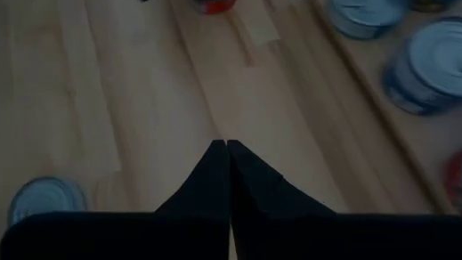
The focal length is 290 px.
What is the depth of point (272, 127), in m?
0.383
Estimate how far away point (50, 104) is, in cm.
44.0
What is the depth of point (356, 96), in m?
0.382
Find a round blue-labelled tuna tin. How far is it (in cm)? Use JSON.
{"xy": [431, 77], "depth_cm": 27.5}
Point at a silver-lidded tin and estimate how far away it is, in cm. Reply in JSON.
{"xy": [49, 194], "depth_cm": 35.9}
